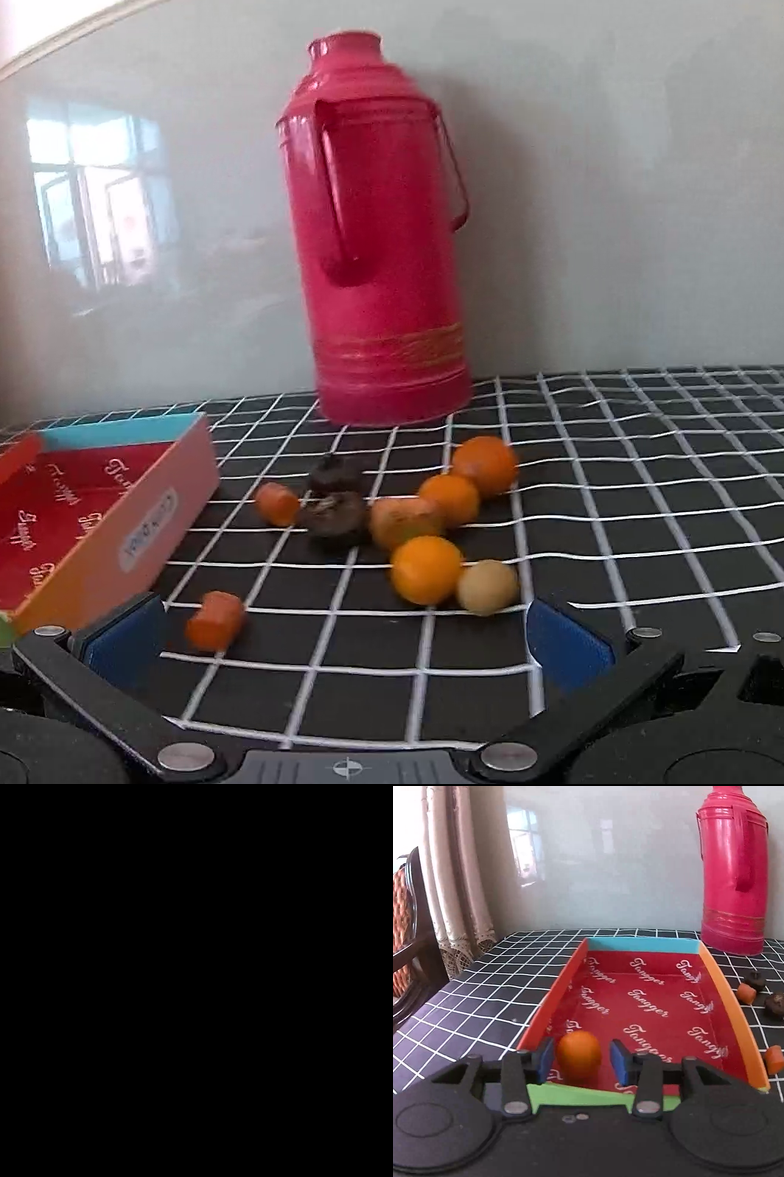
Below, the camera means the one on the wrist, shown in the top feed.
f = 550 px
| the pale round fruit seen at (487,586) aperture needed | 2.8cm |
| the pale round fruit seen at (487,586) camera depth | 22.8cm |
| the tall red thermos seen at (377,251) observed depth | 41.2cm |
